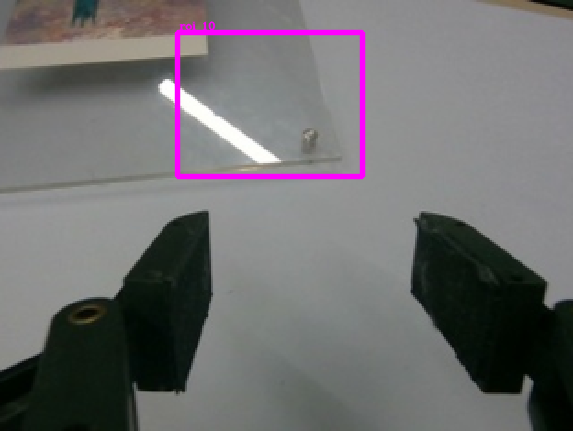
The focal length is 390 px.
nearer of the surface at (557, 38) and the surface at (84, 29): surface at (84, 29)
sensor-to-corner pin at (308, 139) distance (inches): 9.1
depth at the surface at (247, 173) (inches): 8.4
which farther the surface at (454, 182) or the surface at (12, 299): surface at (454, 182)
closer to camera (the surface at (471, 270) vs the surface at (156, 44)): surface at (471, 270)
